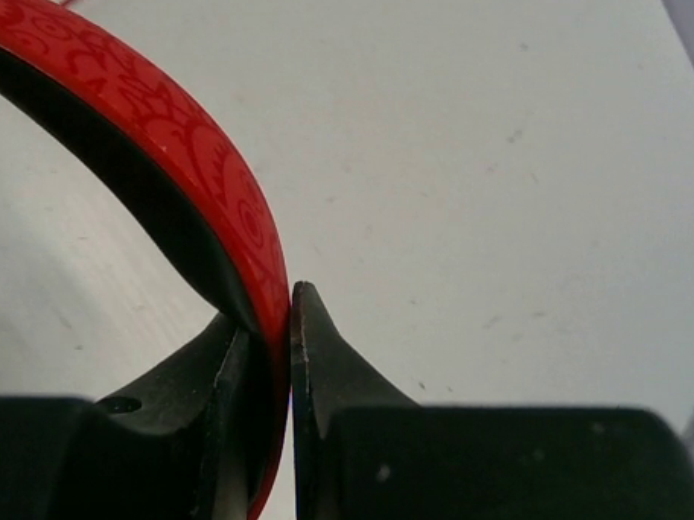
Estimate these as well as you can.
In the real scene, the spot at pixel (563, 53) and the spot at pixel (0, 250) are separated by 0.412 metres, point to point.
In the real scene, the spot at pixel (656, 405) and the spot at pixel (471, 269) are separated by 0.208 metres, point to point.
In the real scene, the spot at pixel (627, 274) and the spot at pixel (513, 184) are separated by 0.131 metres, point to point.
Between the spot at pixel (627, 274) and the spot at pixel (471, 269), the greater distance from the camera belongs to the spot at pixel (627, 274).
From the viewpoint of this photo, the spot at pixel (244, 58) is 0.331 metres away.
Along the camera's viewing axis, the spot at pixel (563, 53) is 0.461 metres out.
